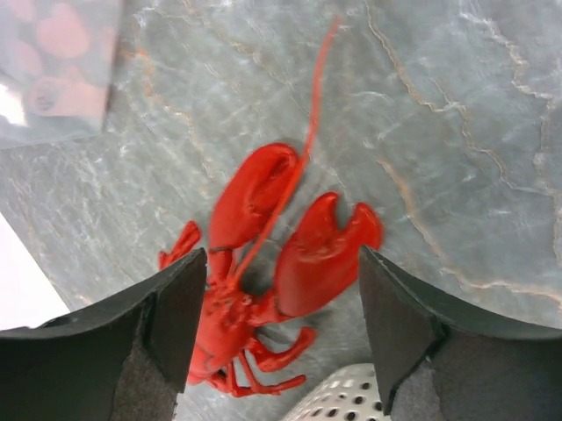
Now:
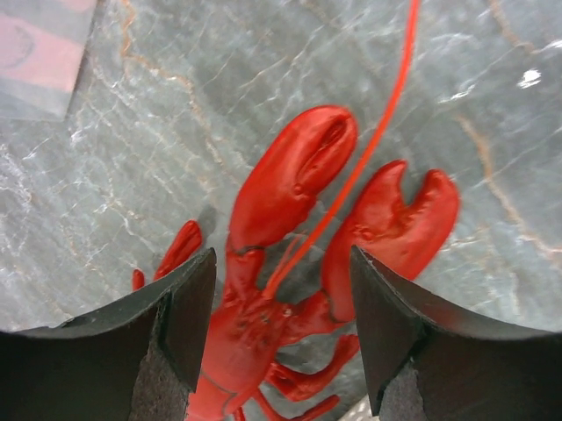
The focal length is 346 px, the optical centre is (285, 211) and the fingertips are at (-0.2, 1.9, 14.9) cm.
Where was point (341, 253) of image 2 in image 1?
[284, 262]
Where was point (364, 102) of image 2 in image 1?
[307, 141]
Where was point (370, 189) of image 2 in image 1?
[308, 214]
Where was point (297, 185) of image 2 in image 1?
[250, 205]
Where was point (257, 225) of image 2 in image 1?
[224, 232]
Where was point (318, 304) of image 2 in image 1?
[269, 299]
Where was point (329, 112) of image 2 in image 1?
[275, 150]
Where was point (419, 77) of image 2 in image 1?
[346, 125]
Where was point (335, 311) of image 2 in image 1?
[281, 306]
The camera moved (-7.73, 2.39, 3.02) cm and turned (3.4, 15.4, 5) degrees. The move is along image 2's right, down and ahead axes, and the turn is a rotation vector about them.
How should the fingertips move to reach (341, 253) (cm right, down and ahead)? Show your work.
Same point in image 1: (284, 262)
Lens distortion: small
Without the rotation = (284, 262) rotated by (-3.4, -15.4, -5) degrees = (194, 290)
Shift in x = 194 - 341 = -147 px
Pixels from centre = 194 - 285 = -91 px
Depth = (focal length * move right - pixels from centre * move ahead) / shift = (346 * (-7.73) - (-91) * 3.02) / (-147) = (-2674.58 - (-274.82)) / (-147) = -2399.76 / (-147) = 16.3 cm
Right of the camera = (x - centre x) * depth / focal length = (341 - 285) * 16.3 / 346 = 2.6 cm
Down from the camera = (y - centre y) * depth / focal length = (253 - 211) * 16.3 / 346 = 2.0 cm
From the fingertips = (right, down, depth) - fingertips = (2.6, 2.0, 16.3) - (-0.2, 1.9, 14.9) = (2.8, 0.1, 1.4) cm
Between the fingers? maybe
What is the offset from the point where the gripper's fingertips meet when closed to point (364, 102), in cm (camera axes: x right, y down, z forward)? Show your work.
Same point in image 1: (307, 141)
Lens distortion: small
Without the rotation = (307, 141) rotated by (-3.4, -15.4, -5) degrees = (208, 163)
Shift in x = 208 - 364 = -156 px
Pixels from centre = 208 - 285 = -77 px
Depth = (focal length * move right - pixels from centre * move ahead) / shift = (346 * (-7.73) - (-77) * 3.02) / (-156) = (-2674.58 - (-232.54)) / (-156) = -2442.04 / (-156) = 15.7 cm
Right of the camera = (x - centre x) * depth / focal length = (364 - 285) * 15.7 / 346 = 3.6 cm
Down from the camera = (y - centre y) * depth / focal length = (102 - 211) * 15.7 / 346 = -4.9 cm
From the fingertips = (right, down, depth) - fingertips = (3.6, -4.9, 15.7) - (-0.2, 1.9, 14.9) = (3.8, -6.8, 0.8) cm
Between the fingers? no
